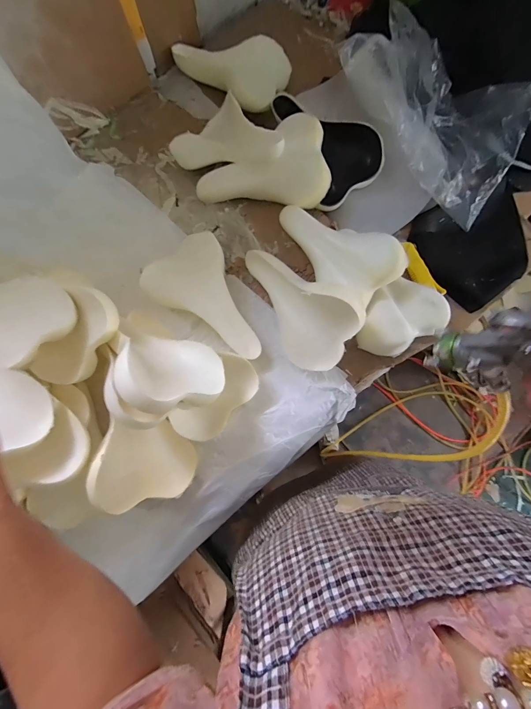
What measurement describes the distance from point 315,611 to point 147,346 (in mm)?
426

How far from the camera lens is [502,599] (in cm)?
18.3

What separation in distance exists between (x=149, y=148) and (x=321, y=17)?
534 mm

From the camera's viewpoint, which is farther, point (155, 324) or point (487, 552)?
point (155, 324)

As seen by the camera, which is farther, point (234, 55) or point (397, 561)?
point (234, 55)

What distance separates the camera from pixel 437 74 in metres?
0.633

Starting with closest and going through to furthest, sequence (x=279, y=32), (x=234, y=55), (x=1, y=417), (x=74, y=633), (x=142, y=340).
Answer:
(x=74, y=633)
(x=1, y=417)
(x=142, y=340)
(x=234, y=55)
(x=279, y=32)

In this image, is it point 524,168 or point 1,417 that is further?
point 524,168

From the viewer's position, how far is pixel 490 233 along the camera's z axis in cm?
60.0

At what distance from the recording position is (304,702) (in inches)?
6.43

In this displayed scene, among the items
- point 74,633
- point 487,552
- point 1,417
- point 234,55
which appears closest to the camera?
point 487,552

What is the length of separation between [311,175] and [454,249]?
306mm

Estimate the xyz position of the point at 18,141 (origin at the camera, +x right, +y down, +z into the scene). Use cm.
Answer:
(-47.8, -41.1, 60.4)

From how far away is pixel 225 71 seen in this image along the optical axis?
0.622 meters

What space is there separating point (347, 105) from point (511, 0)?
408 mm

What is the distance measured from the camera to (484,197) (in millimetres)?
572

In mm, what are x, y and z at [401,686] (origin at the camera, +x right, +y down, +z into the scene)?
(68, 167, 157)

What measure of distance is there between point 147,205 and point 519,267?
74.4 cm

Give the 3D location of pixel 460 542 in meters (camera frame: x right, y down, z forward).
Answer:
(0.138, 0.133, 0.221)

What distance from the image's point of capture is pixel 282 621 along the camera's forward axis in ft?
0.664

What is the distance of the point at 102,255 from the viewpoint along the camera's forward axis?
2.032 feet

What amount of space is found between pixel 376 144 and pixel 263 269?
0.313 m

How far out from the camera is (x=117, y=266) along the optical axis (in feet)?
2.024
